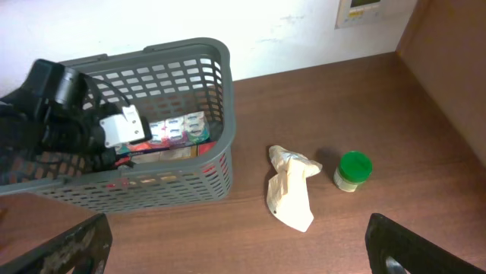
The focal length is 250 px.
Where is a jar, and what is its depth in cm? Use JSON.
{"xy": [353, 170], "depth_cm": 51.9}
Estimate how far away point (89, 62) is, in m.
0.521
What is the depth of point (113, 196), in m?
0.455
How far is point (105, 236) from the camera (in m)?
0.092
